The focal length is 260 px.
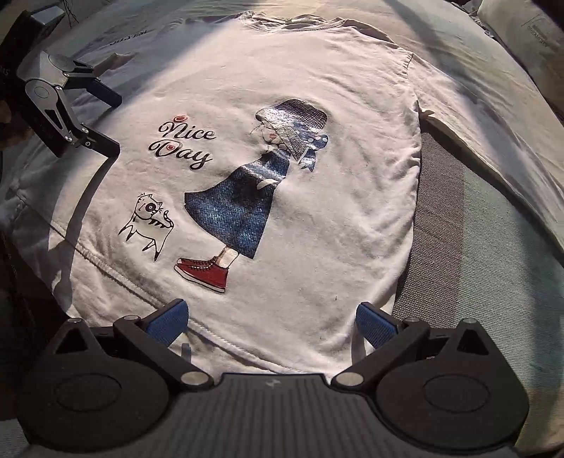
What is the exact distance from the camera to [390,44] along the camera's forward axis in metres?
0.282

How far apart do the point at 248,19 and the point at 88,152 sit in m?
0.354

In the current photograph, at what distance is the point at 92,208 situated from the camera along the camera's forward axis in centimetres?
19.6

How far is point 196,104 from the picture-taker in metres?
0.238

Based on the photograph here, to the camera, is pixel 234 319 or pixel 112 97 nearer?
pixel 234 319

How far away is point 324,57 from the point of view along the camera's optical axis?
26.6 cm

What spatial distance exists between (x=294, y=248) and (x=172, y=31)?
0.468 metres

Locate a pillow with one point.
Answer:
(525, 38)

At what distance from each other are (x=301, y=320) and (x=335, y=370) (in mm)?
38

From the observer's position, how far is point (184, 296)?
0.164 meters

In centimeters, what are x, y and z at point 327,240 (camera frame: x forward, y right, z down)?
(17.5, 3.7, -0.1)

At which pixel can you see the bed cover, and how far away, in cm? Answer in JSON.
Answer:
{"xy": [476, 246], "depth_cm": 16.7}

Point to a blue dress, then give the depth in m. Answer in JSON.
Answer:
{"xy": [239, 208], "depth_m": 0.189}

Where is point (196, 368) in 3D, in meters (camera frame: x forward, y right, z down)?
(0.061, -0.020, 0.033)

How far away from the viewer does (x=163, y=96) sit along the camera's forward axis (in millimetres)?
250

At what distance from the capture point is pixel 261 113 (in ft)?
0.736

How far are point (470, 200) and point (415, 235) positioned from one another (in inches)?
3.06

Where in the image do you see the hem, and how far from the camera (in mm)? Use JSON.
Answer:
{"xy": [225, 338], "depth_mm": 153}

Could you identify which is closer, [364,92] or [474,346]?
[474,346]

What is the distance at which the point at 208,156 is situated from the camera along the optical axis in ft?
0.683

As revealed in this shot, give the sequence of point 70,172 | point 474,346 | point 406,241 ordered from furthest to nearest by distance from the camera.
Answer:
point 70,172
point 406,241
point 474,346
